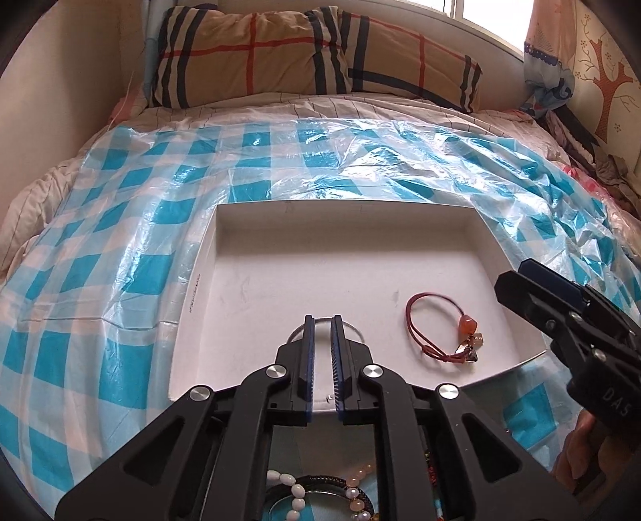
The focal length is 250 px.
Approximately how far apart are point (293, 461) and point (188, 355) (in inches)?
4.16

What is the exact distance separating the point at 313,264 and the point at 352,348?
0.136 metres

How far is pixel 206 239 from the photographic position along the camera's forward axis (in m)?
0.206

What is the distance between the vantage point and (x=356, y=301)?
0.206 metres

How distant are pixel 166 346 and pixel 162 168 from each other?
0.335 metres

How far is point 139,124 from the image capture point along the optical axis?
0.502 m

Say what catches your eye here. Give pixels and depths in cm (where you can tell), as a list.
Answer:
- white box [224,321]: 19.0 cm
- grey ring [297,332]

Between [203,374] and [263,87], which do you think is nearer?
[203,374]

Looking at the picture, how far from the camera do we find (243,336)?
18.4 centimetres

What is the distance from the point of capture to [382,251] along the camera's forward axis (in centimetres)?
24.2

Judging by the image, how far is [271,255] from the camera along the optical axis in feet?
0.768

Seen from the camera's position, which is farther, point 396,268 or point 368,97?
point 368,97

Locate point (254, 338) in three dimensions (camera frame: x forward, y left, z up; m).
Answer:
(0.184, 0.049, -0.059)

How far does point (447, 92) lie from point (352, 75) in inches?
14.19

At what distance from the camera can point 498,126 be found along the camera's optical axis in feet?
2.037

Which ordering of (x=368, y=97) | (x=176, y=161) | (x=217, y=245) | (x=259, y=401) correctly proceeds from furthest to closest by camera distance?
(x=368, y=97) → (x=176, y=161) → (x=217, y=245) → (x=259, y=401)

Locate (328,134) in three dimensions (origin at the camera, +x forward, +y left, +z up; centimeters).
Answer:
(45.2, -2.0, 25.6)

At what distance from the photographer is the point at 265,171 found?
0.353 metres
